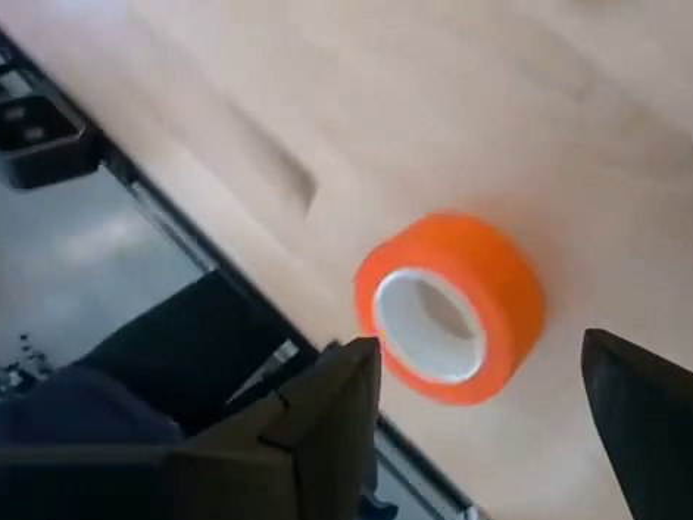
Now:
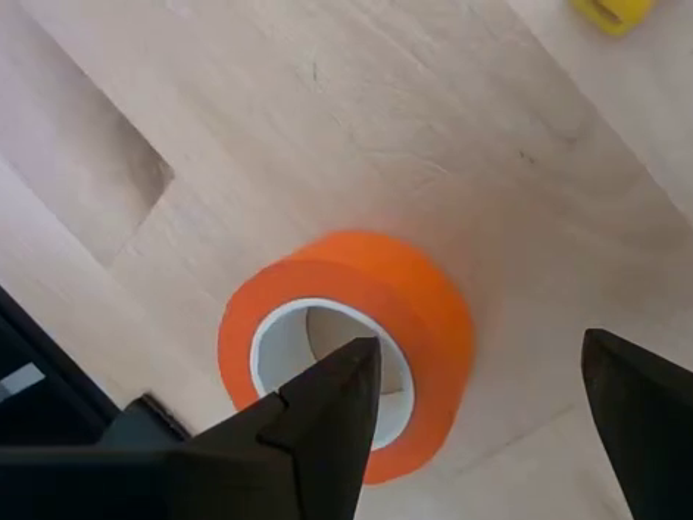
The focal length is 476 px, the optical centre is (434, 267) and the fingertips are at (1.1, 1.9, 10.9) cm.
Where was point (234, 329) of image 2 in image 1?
[361, 293]
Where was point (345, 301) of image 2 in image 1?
[430, 273]
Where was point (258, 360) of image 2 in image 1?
[380, 314]
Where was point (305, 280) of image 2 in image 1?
[403, 258]
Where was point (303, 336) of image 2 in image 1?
[413, 294]
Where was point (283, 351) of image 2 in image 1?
[400, 305]
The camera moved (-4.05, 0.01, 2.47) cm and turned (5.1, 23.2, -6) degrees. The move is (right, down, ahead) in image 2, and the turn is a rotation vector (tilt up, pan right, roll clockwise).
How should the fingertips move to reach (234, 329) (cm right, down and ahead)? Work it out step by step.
Match in image 1: (361, 293)
Lens distortion: small
Corrected for the turn = (361, 293) rotated by (-5.1, -23.2, 6) degrees = (130, 324)
Parallax in x = 130 - 234 = -104 px
Pixels from centre = 130 - 434 = -304 px
Depth = (focal length * move right - pixels from centre * move ahead) / parallax = (476 * (-4.05) - (-304) * 2.47) / (-104) = (-1927.8 - (-750.88)) / (-104) = -1176.92 / (-104) = 11.3 cm
Right of the camera = (x - centre x) * depth / focal length = (234 - 434) * 11.3 / 476 = -4.7 cm
Down from the camera = (y - centre y) * depth / focal length = (329 - 267) * 11.3 / 476 = 1.5 cm
From the fingertips = (right, down, depth) - fingertips = (-4.7, 1.5, 11.3) - (1.1, 1.9, 10.9) = (-5.8, -0.4, 0.4) cm
Between the fingers? no
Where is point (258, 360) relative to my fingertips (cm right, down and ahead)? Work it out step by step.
Match in image 1: (380, 314)
Lens distortion: small
Corrected for the turn = (380, 314) rotated by (-5.1, -23.2, 6) degrees = (152, 350)
Parallax in x = 152 - 258 = -106 px
Pixels from centre = 152 - 434 = -282 px
Depth = (focal length * move right - pixels from centre * move ahead) / parallax = (476 * (-4.05) - (-282) * 2.47) / (-106) = (-1927.8 - (-696.54)) / (-106) = -1231.26 / (-106) = 11.6 cm
Right of the camera = (x - centre x) * depth / focal length = (258 - 434) * 11.6 / 476 = -4.3 cm
Down from the camera = (y - centre y) * depth / focal length = (360 - 267) * 11.6 / 476 = 2.3 cm
From the fingertips = (right, down, depth) - fingertips = (-4.3, 2.3, 11.6) - (1.1, 1.9, 10.9) = (-5.4, 0.4, 0.7) cm
Between the fingers? no
